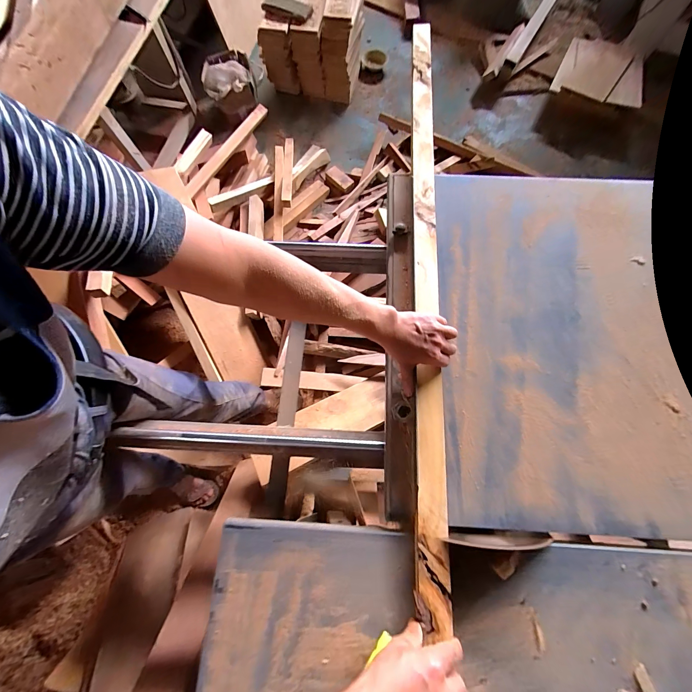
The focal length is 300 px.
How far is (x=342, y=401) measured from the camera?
106.4cm

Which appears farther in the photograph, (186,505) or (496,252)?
(186,505)

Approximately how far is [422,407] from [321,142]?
1.764 metres

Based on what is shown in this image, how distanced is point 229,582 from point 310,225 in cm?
141.8

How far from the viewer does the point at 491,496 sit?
0.475 metres

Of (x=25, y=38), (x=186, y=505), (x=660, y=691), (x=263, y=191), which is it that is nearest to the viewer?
(x=660, y=691)

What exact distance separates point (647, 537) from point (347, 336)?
36.79 inches

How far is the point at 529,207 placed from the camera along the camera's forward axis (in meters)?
0.625

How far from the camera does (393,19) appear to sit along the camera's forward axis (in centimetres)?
194.6

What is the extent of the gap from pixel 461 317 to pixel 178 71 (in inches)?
71.68

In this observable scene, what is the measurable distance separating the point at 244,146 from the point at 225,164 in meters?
0.126

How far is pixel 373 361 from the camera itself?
3.641 feet

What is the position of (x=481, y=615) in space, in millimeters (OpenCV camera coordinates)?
(197, 390, 428)

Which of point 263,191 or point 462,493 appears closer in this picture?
point 462,493

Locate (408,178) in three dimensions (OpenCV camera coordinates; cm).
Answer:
(13.8, -37.3, 65.7)

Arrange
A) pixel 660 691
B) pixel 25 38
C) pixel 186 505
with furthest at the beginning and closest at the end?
pixel 186 505, pixel 25 38, pixel 660 691

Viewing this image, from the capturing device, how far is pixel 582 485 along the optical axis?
1.543ft

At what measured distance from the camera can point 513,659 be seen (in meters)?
0.412

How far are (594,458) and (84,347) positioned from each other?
813 millimetres

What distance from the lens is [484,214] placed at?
624 millimetres

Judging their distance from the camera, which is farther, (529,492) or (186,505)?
(186,505)

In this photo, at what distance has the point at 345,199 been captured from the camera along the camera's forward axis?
149.2 centimetres

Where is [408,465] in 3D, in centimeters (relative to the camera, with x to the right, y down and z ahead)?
(10.3, 19.6, 48.4)
